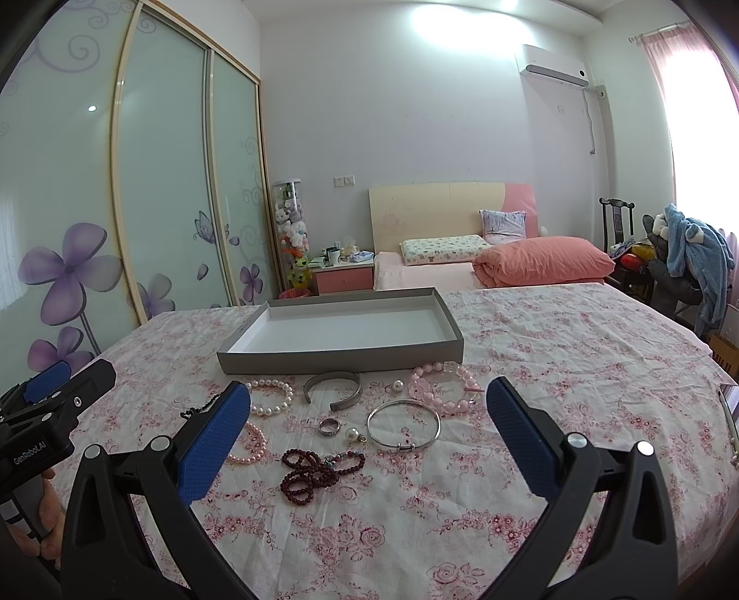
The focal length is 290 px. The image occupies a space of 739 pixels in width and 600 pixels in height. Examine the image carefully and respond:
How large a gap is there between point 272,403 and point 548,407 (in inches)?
11.63

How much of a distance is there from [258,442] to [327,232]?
2.26 metres

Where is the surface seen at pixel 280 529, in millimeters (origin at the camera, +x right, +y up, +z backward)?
(-64, -165, -147)

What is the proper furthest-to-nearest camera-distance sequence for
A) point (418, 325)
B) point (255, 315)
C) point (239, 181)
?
point (239, 181) > point (255, 315) > point (418, 325)

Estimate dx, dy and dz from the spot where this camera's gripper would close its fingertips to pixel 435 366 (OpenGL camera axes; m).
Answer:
(0.077, -0.043, -0.195)

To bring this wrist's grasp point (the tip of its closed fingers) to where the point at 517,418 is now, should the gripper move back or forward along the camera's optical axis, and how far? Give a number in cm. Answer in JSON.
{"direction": "back", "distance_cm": 5.1}

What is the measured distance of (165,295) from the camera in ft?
3.50

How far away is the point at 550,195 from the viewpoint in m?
2.15

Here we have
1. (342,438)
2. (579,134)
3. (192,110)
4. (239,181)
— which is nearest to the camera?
(342,438)

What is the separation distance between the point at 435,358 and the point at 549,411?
14.9cm

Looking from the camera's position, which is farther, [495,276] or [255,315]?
[495,276]

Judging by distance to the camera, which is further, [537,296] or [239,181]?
[239,181]

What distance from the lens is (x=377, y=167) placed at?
2.17 m

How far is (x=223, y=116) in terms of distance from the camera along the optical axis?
1.46 meters

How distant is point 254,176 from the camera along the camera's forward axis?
2.01 m

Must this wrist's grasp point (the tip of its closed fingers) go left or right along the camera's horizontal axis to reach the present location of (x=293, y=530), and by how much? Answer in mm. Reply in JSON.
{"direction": "left", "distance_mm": 55}

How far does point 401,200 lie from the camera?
2189 mm

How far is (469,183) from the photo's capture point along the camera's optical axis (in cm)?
211.6

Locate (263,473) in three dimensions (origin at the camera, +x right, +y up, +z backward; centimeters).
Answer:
(-9.0, -14.9, -19.9)

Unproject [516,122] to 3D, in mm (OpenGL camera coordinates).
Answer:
(1324, 1596, -1939)

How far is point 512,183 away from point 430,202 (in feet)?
2.59

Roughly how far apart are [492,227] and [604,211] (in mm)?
1115

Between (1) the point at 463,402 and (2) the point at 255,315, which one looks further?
(2) the point at 255,315

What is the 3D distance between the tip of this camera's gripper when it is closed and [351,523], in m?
0.12

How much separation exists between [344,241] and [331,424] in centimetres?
211.4

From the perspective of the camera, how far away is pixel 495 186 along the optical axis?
210.6cm

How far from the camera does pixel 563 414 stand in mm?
214
